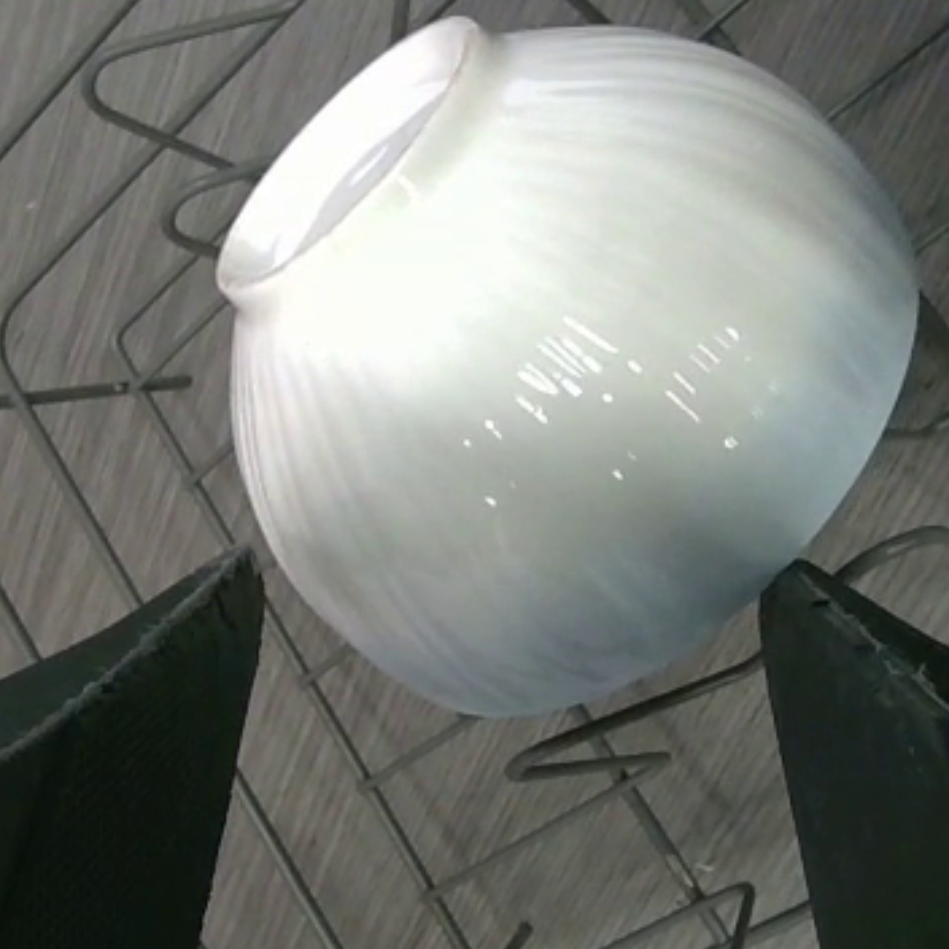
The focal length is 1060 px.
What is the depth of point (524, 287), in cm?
12.5
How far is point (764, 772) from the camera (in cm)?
24.3
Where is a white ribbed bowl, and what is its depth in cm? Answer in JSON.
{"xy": [575, 297], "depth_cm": 12.5}
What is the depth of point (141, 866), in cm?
9.9
